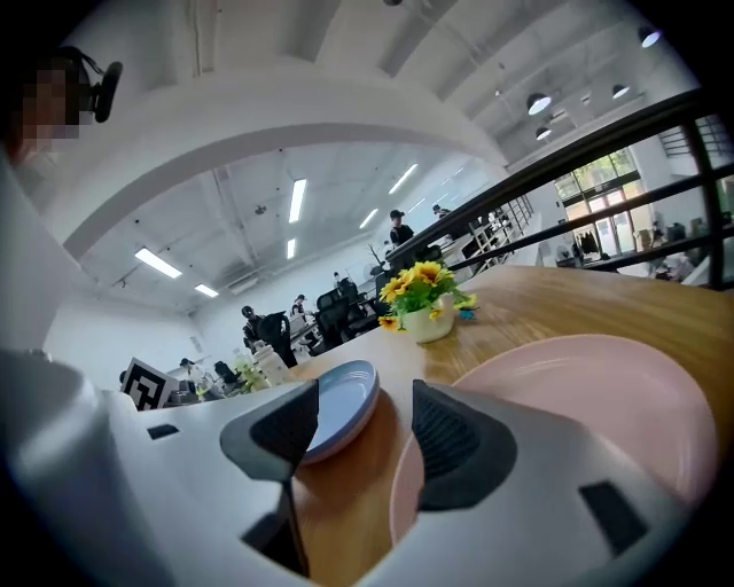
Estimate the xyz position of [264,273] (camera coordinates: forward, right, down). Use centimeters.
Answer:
(510.5, -330.2, -76.9)

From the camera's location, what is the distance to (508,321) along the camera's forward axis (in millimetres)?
261

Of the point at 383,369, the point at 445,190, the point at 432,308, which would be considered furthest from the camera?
the point at 445,190

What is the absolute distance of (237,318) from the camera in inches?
180.88

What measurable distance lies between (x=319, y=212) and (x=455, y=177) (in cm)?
405.8

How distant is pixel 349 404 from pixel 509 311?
1.177 feet

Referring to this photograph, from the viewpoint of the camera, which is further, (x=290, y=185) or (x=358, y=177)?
(x=358, y=177)

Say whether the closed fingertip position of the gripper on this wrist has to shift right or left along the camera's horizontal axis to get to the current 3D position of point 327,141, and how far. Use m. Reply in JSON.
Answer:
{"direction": "left", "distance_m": 0.325}

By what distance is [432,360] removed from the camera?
0.299 meters

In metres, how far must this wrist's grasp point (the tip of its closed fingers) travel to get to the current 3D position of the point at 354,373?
0.286

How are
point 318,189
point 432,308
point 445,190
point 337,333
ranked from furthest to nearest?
point 445,190, point 318,189, point 337,333, point 432,308

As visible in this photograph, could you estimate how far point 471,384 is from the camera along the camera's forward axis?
167 millimetres

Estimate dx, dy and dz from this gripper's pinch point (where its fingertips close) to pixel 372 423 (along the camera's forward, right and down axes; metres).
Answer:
(0.119, 0.016, 0.137)

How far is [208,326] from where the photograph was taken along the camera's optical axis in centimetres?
416.7

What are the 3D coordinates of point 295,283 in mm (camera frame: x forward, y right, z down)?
(5308, -2278, -429)

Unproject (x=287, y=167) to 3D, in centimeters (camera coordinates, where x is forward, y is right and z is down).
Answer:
(261.4, -147.1, -241.2)

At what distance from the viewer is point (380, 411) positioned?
24.6cm

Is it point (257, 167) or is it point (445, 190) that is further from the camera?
point (445, 190)

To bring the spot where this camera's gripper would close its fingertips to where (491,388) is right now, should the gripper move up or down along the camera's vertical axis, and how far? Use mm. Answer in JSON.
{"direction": "down", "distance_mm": 46}

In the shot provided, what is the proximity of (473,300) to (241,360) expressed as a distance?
0.800 metres

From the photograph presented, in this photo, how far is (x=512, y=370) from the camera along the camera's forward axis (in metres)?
0.149

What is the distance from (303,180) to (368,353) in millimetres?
2893

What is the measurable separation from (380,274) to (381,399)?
2200 millimetres

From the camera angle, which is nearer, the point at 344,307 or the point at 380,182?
the point at 344,307

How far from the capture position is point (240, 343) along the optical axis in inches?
175.64

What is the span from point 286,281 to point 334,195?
118.08 inches

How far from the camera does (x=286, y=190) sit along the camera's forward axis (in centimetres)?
317.0
